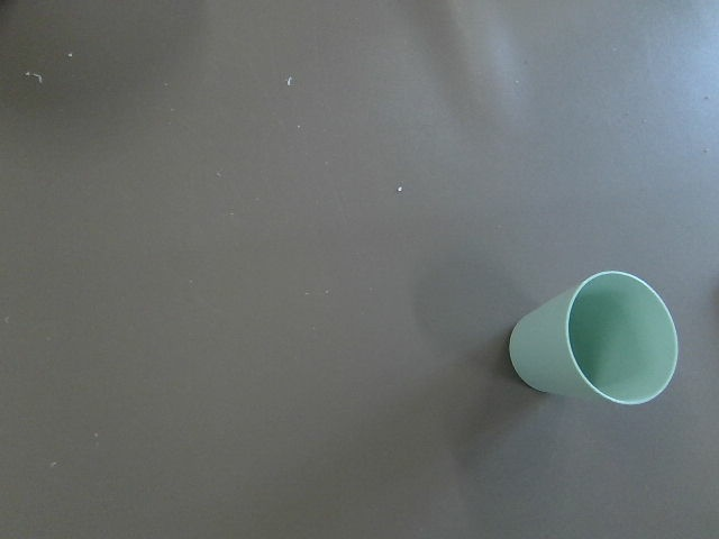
depth of the spot at [398, 434]
Measure in meters. Number only.
Answer: 0.337
What distance is there between the spot at [335, 494] and the spot at [648, 311]? Measure in meters. Number only.
Answer: 0.223
Give me the range from the camera to the spot at [15, 75]. Measure in meters. Number only.
Answer: 0.336
Report the depth value at the spot at [37, 307]. Measure in meters. Number only.
Answer: 0.305
What distance separates the spot at [103, 468] from the camera? Measure in meters. Number only.
Answer: 0.292
depth of the spot at [108, 239]
Measure in meters. Number only.
Answer: 0.324
I'd like the distance from the camera to the spot at [335, 494]. Measure in meters. Number only.
Answer: 0.318
